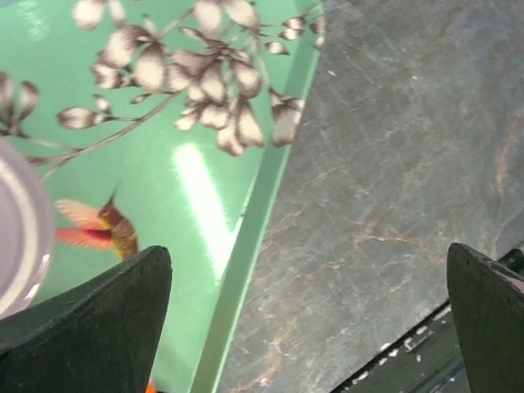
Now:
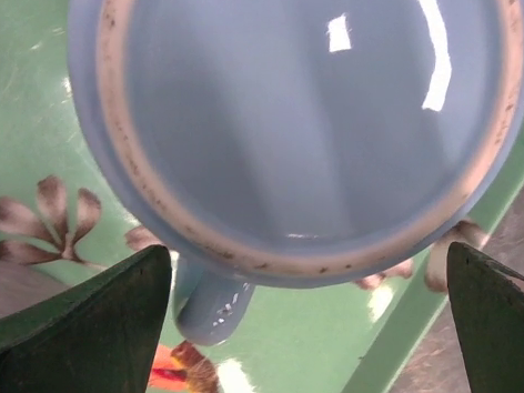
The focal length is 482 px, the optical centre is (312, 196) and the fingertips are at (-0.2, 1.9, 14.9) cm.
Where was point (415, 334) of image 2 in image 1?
[270, 193]
